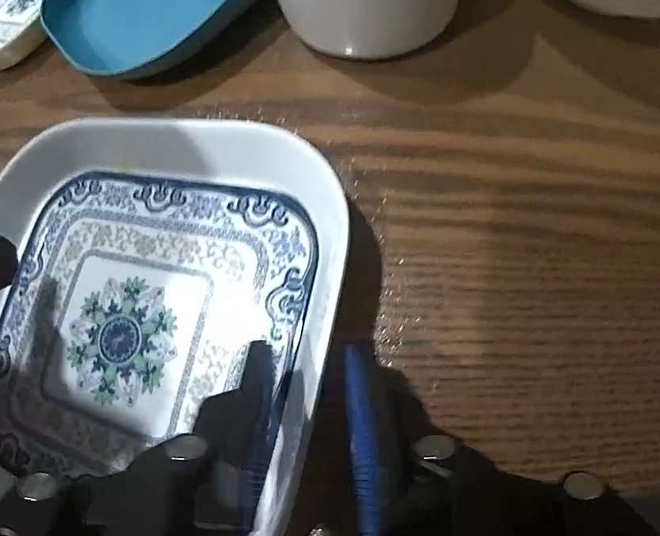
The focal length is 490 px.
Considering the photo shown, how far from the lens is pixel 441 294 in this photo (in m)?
0.143

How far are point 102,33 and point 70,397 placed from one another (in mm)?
178

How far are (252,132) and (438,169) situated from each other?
0.062 m

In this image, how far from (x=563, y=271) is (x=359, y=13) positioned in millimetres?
107

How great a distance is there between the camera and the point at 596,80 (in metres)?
0.161

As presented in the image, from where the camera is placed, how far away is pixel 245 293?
15.0 centimetres

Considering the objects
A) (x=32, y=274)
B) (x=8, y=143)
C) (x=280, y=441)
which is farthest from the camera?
(x=8, y=143)

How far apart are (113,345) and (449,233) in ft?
0.378

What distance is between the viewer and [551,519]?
0.226ft

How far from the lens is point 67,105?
7.92 inches

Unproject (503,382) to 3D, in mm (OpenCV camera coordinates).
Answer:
(49, 33, 131)

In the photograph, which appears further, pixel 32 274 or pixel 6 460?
pixel 32 274

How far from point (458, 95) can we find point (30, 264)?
0.177 meters

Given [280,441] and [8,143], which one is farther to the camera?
[8,143]

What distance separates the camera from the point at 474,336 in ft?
0.451

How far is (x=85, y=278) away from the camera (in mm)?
161

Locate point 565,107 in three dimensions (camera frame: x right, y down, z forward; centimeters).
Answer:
(8.8, -5.7, 15.9)

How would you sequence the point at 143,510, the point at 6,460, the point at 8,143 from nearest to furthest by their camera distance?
the point at 143,510, the point at 6,460, the point at 8,143

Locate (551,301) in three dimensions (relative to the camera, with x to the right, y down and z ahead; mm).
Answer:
(67, 11, 137)

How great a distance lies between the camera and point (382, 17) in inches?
5.92

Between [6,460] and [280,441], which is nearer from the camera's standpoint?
[280,441]

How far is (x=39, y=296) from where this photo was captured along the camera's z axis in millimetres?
162

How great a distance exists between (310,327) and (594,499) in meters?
0.089
